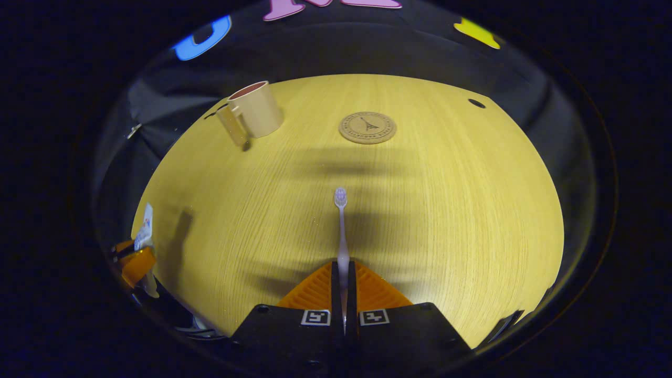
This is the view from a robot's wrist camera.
(1) Check if the pale pink toothbrush at x=342, y=231 is closer to camera than the round cork coaster at x=367, y=127.
Solution: Yep
(2) Tell me the distance between the camera and pixel x=428, y=176. Tell me briefly.
Solution: 19 cm from the camera.
(3) Compute the depth of pixel x=371, y=319 in camera coordinates. Tell me briefly.
Solution: That's 6 cm.
(4) Depth difference? pixel x=344, y=66 vs. the cup at x=254, y=110. Tell me briefly.
Solution: Just about 17 cm.
(5) Which sits closer to the camera, pixel x=211, y=289 or pixel x=395, y=91, in this frame? Tell me briefly.
Solution: Pixel x=211, y=289 is in front.
(6) I'd like the distance from the camera to pixel x=256, y=77. Tell me briefly.
Solution: About 43 cm.
